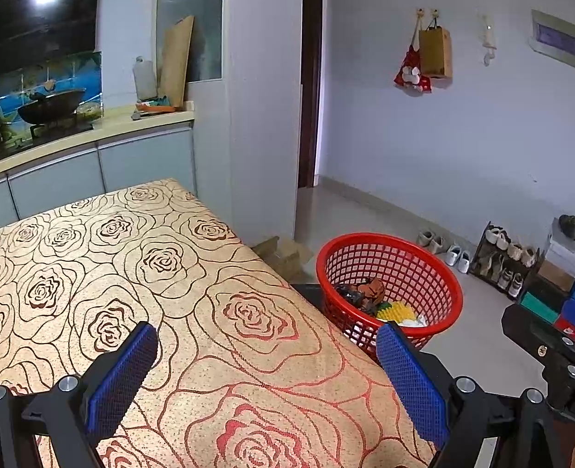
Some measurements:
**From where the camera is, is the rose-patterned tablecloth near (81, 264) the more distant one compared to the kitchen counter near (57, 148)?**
no

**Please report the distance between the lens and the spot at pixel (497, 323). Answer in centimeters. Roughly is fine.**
roughly 112 cm

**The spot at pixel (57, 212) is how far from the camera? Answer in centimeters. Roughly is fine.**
roughly 45 cm

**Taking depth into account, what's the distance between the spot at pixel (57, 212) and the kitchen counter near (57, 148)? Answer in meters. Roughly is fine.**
roughly 0.46 m

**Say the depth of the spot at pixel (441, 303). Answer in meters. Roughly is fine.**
roughly 0.36 m

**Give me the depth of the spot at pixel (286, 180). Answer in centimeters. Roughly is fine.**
roughly 111 cm

